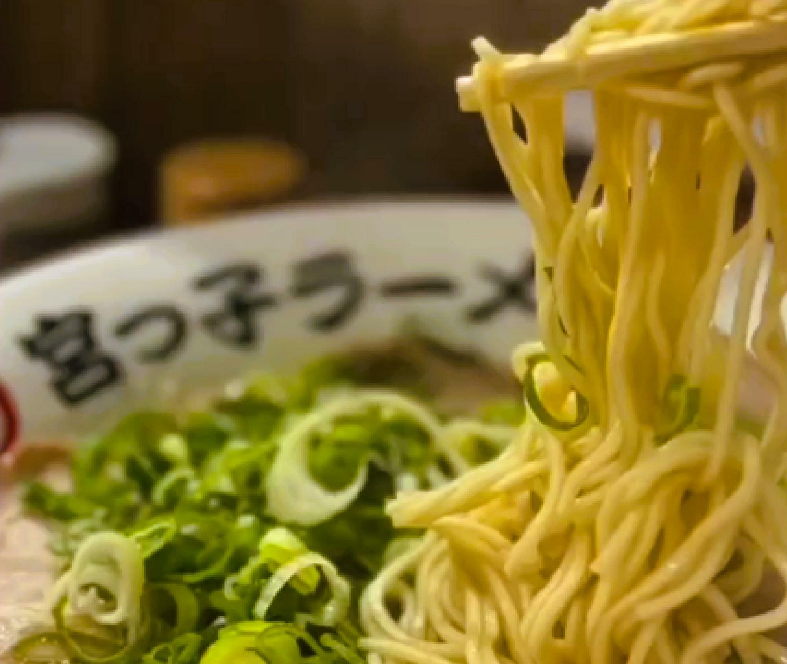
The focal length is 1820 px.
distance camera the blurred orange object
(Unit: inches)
31.2 in

